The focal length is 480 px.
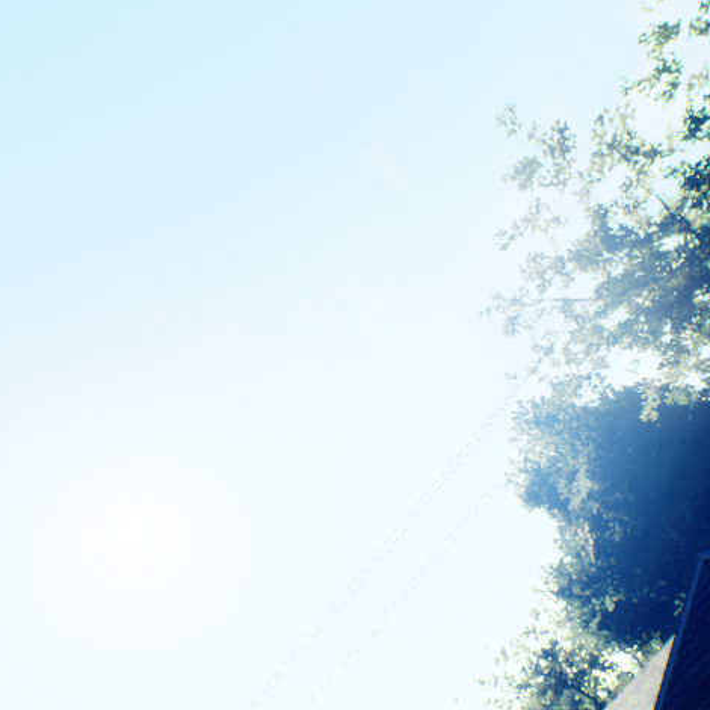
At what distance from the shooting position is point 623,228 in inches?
740

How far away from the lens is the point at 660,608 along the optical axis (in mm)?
35960

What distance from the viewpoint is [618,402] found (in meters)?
44.0

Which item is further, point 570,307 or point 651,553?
point 651,553

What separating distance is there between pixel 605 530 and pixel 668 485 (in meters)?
7.51

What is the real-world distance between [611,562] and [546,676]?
32.9 metres

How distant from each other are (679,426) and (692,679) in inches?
1154

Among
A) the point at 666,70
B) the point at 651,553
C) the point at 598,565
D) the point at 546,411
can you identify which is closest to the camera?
the point at 666,70

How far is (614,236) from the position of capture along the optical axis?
1818 cm

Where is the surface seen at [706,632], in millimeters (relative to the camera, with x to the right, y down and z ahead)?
(11719, 9207, 14714)

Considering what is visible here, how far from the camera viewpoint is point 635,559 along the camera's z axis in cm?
3452

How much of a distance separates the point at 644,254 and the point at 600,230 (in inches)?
80.0

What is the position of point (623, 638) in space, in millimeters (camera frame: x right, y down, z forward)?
(21980, 23048, 36276)

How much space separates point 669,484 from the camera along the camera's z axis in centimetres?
3864

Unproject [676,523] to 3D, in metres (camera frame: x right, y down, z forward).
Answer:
(26.02, 13.65, 36.58)

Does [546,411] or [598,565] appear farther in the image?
[546,411]

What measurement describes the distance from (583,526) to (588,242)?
86.4 feet

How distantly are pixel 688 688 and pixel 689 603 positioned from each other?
2633mm

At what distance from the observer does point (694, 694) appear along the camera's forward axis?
56.1 feet

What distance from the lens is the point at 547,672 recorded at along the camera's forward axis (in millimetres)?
55092

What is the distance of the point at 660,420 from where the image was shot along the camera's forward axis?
41237 mm

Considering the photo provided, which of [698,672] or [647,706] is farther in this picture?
[647,706]

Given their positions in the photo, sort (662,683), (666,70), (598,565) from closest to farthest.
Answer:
(662,683), (666,70), (598,565)
